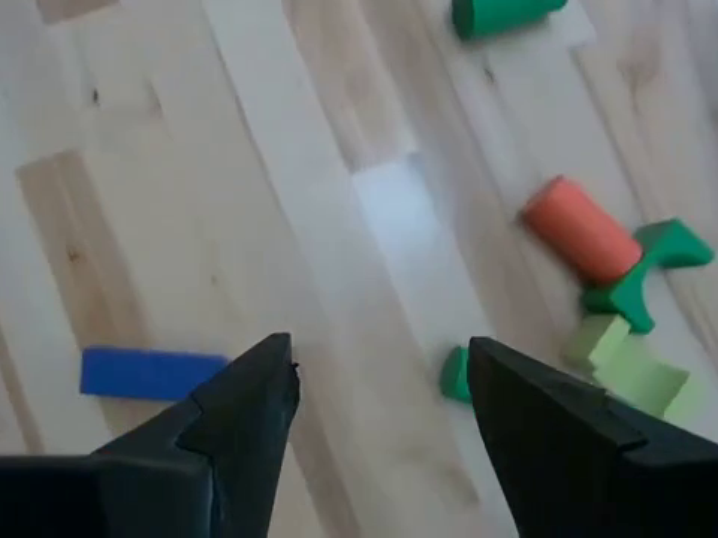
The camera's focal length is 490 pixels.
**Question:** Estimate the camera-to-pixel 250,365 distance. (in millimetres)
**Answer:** Roughly 88 mm

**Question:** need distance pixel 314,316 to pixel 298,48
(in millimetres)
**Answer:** Roughly 158 mm

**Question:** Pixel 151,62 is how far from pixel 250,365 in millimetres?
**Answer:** Roughly 254 mm

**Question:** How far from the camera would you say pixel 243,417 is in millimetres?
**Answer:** Roughly 71 mm

